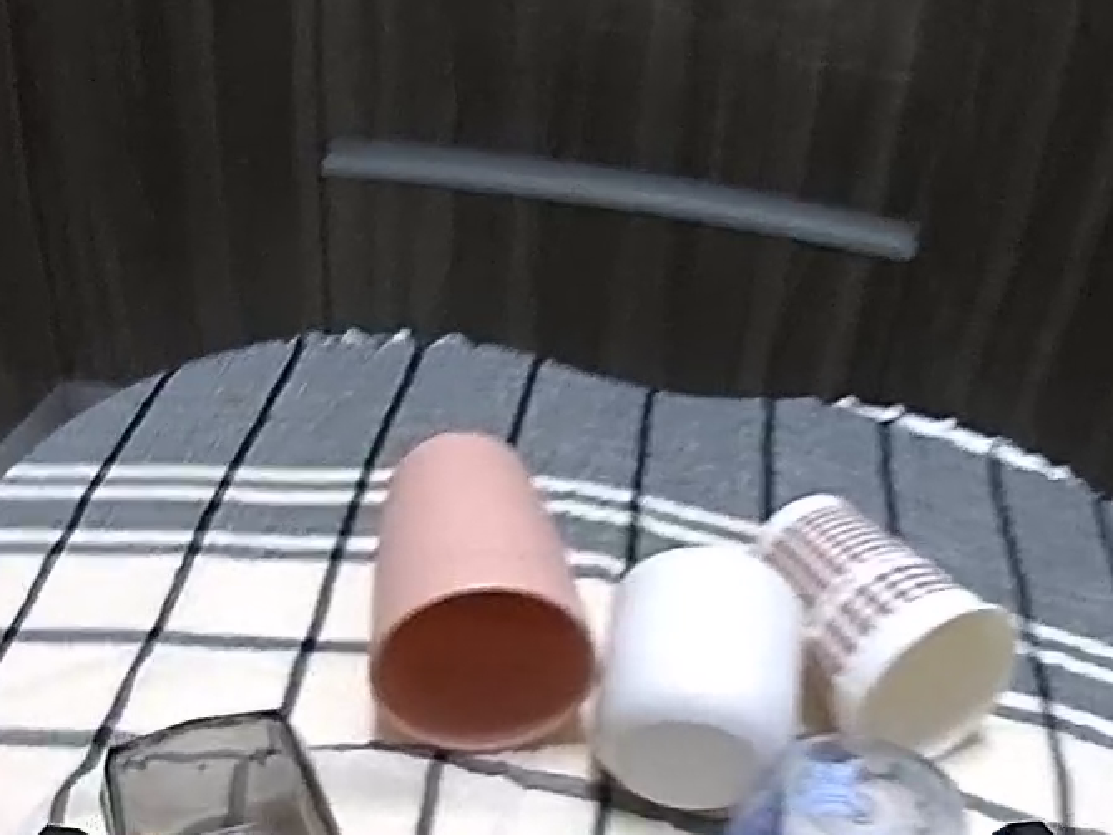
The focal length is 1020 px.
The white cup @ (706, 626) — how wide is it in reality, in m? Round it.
0.06 m

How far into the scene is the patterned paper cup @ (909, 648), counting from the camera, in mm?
315 mm

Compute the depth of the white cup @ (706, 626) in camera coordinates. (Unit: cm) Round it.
32 cm

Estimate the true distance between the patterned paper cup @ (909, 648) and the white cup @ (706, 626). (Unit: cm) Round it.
7 cm

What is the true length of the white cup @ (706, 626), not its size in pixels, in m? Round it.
0.09 m

